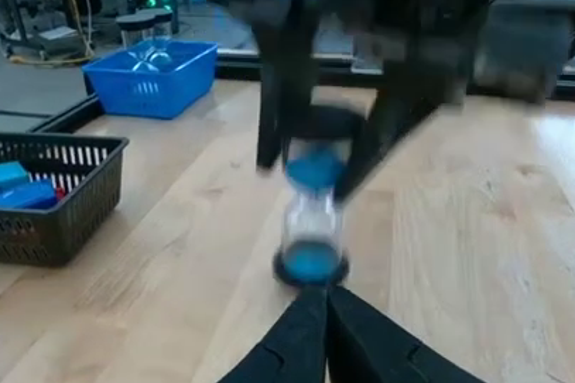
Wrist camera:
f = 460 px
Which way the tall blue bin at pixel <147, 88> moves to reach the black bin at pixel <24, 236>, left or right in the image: left.
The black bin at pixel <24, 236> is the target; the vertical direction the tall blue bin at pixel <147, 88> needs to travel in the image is down.
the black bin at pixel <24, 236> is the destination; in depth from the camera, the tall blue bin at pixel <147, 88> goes closer
